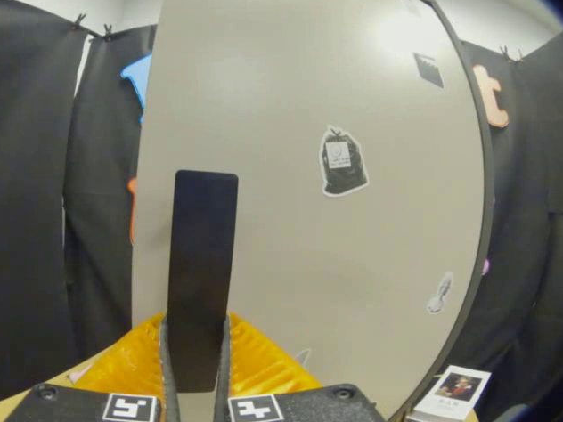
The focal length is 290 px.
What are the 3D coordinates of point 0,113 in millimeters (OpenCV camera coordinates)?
(-709, -331, 472)

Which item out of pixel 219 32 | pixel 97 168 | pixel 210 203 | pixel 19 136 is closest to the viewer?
pixel 210 203

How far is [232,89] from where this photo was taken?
0.521 ft

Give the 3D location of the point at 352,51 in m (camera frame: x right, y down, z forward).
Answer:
(0.062, -0.128, 0.181)

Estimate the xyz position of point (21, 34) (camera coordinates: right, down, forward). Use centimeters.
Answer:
(-67.5, -63.7, 44.9)

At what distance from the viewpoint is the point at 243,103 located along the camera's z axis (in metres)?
0.160

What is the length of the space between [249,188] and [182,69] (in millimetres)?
91

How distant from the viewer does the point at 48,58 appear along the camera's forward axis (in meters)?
0.569

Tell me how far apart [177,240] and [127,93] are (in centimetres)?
92.1

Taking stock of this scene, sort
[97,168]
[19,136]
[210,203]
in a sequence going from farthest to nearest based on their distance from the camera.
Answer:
[97,168] → [19,136] → [210,203]

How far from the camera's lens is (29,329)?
21.98 inches

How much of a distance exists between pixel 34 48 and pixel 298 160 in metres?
0.939

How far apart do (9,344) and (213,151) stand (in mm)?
920

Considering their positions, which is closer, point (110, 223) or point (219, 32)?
point (219, 32)

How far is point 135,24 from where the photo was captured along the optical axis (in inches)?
31.36

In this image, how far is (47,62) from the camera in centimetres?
56.8

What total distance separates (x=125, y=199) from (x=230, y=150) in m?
0.773

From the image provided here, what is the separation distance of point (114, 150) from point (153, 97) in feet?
2.592

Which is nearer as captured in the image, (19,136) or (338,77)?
(338,77)

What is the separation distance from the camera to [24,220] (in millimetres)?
567

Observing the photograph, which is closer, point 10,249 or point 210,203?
point 210,203

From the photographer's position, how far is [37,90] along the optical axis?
555 millimetres

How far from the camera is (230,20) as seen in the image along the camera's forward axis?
0.163 meters
